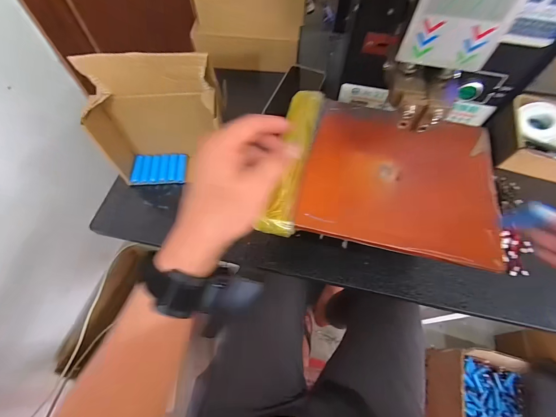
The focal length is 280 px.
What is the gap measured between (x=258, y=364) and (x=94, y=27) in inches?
38.94

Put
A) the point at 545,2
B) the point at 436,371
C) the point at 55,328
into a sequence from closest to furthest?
the point at 545,2 < the point at 55,328 < the point at 436,371

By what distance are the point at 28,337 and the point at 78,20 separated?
67.0 cm

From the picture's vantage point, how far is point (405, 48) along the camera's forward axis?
8.97 inches

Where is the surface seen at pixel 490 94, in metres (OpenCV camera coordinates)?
(0.286, -0.154, 0.374)

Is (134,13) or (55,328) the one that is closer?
(55,328)

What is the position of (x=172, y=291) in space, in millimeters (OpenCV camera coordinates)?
(-79, 62, 206)

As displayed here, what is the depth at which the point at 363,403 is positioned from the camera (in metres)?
0.413

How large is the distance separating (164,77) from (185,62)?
36 millimetres

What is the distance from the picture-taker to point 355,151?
13.96 inches

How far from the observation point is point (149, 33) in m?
0.881

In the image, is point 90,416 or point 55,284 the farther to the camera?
point 55,284

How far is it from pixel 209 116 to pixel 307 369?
26.07 inches

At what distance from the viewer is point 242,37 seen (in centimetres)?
53.8

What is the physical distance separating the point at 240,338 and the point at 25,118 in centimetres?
58.9

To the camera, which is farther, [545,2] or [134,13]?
[134,13]

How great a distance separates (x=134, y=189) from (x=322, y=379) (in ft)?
1.506

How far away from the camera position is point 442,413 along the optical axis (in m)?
0.734

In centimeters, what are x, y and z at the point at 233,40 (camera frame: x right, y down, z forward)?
(-8.6, -32.7, 53.9)

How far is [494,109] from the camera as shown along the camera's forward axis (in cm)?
38.8

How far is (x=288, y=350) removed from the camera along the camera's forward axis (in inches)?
19.19

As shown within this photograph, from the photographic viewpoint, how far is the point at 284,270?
400 mm

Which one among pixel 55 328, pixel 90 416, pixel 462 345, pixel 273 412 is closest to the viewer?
pixel 90 416
